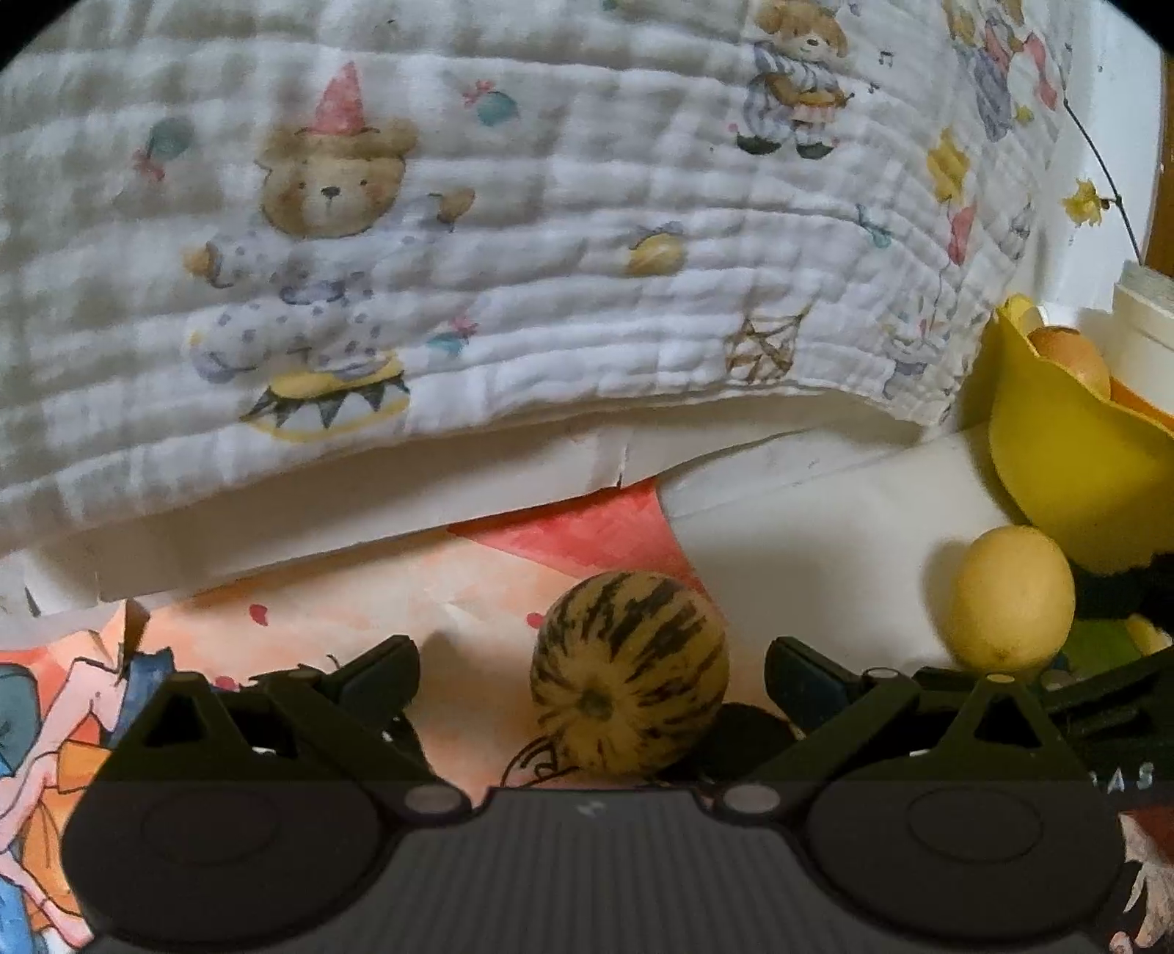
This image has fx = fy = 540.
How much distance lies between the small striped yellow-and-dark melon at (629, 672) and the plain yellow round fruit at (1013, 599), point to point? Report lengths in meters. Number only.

0.14

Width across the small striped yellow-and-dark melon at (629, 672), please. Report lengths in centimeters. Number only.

5

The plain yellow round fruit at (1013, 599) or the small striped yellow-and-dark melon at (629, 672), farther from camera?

plain yellow round fruit

